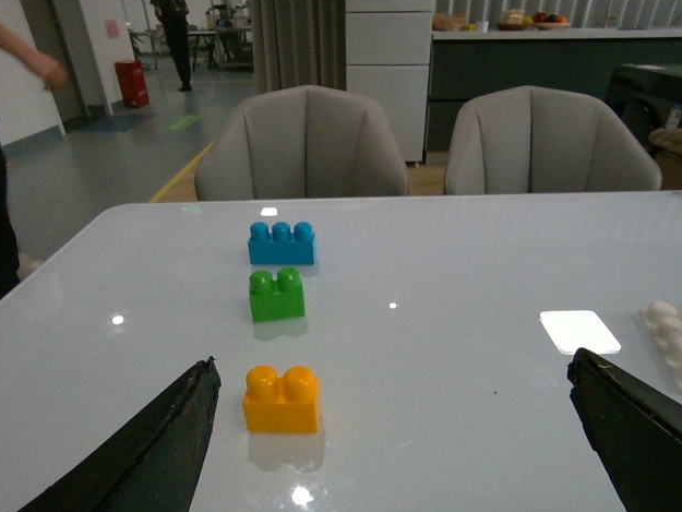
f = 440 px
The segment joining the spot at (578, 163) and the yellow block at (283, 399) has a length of 96.1 centimeters.
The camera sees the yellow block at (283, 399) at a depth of 36.6 centimeters.
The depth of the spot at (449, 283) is 60.0 centimeters.
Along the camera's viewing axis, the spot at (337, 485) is 34.0 centimeters out.
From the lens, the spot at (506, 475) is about 34.6 centimeters away.
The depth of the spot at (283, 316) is 52.4 centimeters.
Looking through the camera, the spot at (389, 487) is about 33.9 centimeters away.
